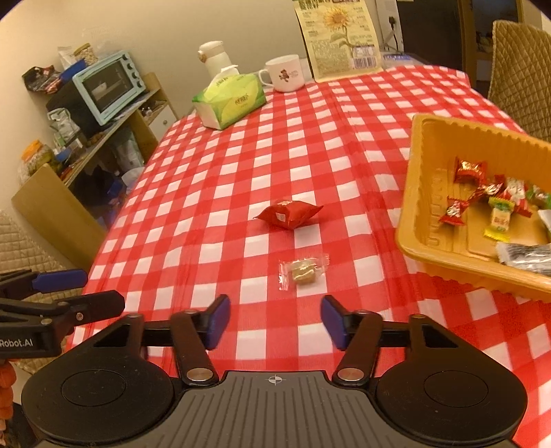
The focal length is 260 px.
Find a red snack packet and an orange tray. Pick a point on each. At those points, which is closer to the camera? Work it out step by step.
Red snack packet: at (288, 214), depth ≈ 25.8 cm
Orange tray: at (410, 210), depth ≈ 17.3 cm
Compare the depths: 17.3 < 25.8
Closer: orange tray
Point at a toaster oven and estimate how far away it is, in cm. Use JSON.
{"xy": [107, 86], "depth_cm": 89.3}
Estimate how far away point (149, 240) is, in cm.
34.9
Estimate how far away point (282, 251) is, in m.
0.268
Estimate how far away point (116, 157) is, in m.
1.131
